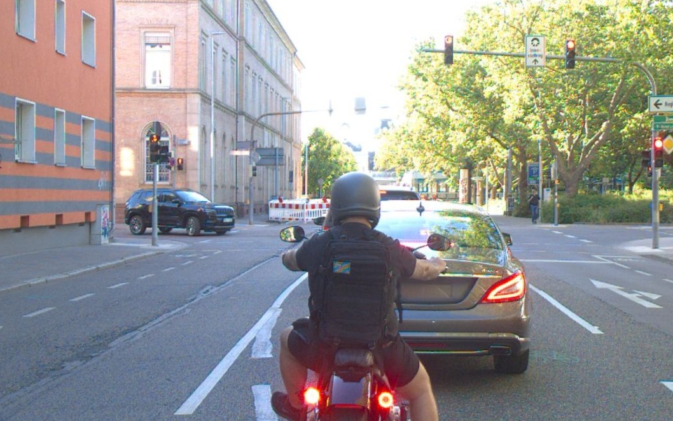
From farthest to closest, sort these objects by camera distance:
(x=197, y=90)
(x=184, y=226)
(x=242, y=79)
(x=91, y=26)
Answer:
(x=242, y=79), (x=197, y=90), (x=184, y=226), (x=91, y=26)

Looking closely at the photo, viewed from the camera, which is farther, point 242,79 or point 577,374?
point 242,79

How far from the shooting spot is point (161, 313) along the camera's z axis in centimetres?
1388

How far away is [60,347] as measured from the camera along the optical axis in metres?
10.8

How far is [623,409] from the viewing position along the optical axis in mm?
7337

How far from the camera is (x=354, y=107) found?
51768 millimetres

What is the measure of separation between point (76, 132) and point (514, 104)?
34.4 meters

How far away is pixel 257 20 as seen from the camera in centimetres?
6783

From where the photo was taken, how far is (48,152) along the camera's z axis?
25879 millimetres

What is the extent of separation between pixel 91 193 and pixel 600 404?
77.8 feet

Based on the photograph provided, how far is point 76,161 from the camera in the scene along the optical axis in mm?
28153

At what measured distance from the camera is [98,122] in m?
30.1

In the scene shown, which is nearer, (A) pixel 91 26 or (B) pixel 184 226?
(A) pixel 91 26

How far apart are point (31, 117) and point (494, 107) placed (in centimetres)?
4803

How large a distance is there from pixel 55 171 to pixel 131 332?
598 inches

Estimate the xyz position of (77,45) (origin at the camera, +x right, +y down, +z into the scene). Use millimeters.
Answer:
(-6968, -4247, 28270)

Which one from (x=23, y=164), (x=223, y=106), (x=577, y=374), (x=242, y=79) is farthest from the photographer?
(x=242, y=79)

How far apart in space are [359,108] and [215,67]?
26.5ft

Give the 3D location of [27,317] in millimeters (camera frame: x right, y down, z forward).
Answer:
(-3935, 1300, 13448)

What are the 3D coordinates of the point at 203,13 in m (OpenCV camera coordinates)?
(-6.37, -9.05, 49.95)

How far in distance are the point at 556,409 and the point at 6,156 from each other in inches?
719

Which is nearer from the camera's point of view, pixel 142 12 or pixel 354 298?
pixel 354 298

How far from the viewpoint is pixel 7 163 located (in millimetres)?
23167
